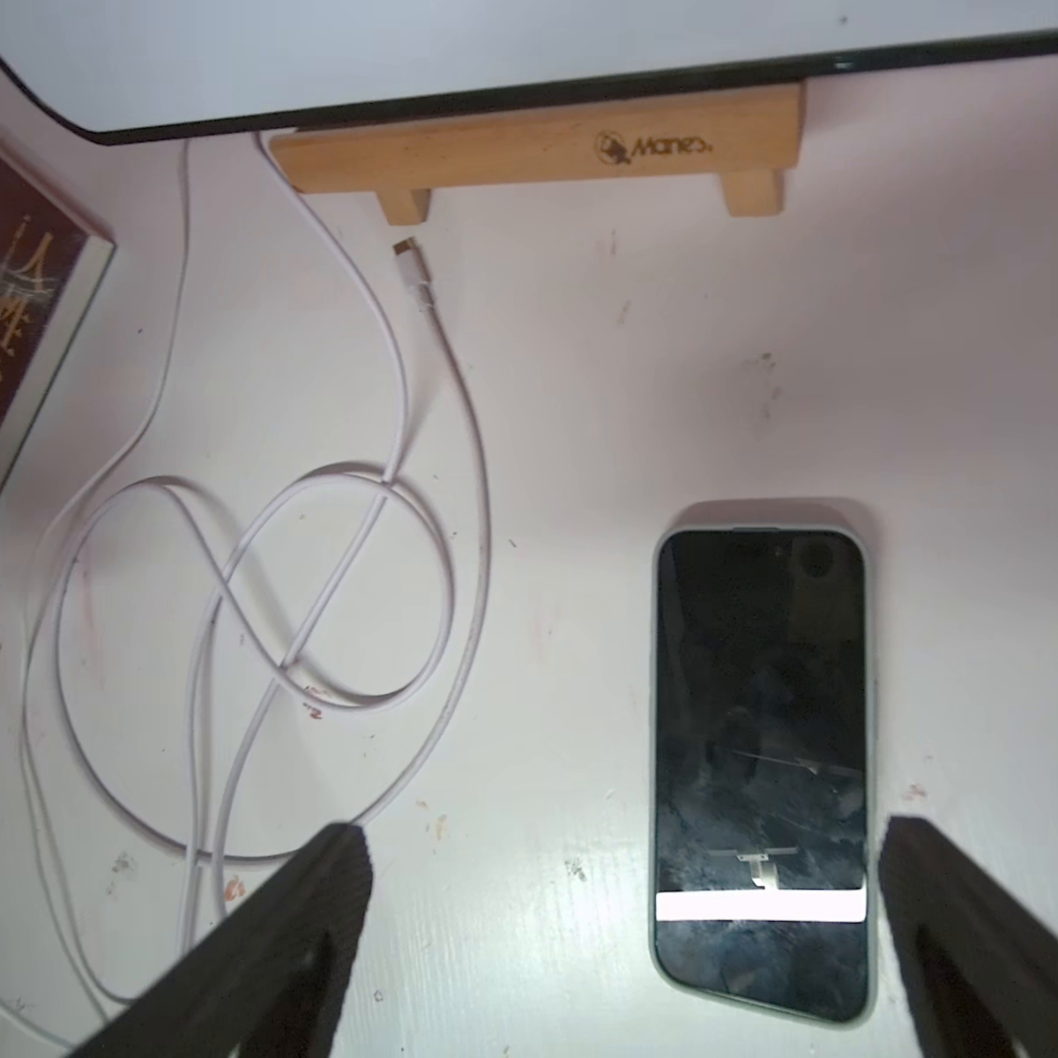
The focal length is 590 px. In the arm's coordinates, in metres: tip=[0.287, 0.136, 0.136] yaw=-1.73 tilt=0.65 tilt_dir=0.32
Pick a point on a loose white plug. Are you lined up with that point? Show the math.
Loose white plug: at (409, 254)
Where the gripper would land if lowered straight down: (733, 714)
Gap right in the image ≈ -0.141 m
Gap up in the image ≈ 0.179 m
Image right, in the arm's axes = (cos(yaw), sin(yaw)) = (cos(-1.73), sin(-1.73)) = (-0.159, -0.987)
Image up, in the arm's axes = (-sin(yaw), cos(yaw)) = (0.987, -0.159)
Move = gap right × image right + gap up × image up = -0.141 × (-0.159, -0.987) + 0.179 × (0.987, -0.159) = (0.199, 0.111) m
Target = tip + move = (0.287, 0.136) + (0.199, 0.111) = (0.486, 0.247) m
Distance to move = √(0.199² + 0.111²) = 0.228 m
Lined up (within 0.02 m)? 0.228 ≥ 0.02, so no
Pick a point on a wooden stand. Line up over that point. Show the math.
Wooden stand: at (541, 151)
Where the gripper would land if lowered straight down: (733, 714)
Gap right in the image ≈ -0.051 m
Gap up in the image ≈ 0.172 m
Image right, in the arm's axes = (cos(yaw), sin(yaw)) = (cos(-1.73), sin(-1.73)) = (-0.159, -0.987)
Image up, in the arm's axes = (-sin(yaw), cos(yaw)) = (0.987, -0.159)
Move = gap right × image right + gap up × image up = -0.051 × (-0.159, -0.987) + 0.172 × (0.987, -0.159) = (0.178, 0.023) m
Target = tip + move = (0.287, 0.136) + (0.178, 0.023) = (0.465, 0.159) m
Distance to move = √(0.178² + 0.023²) = 0.179 m
Already lined up (within 0.02 m)? 0.179 ≥ 0.02, so no
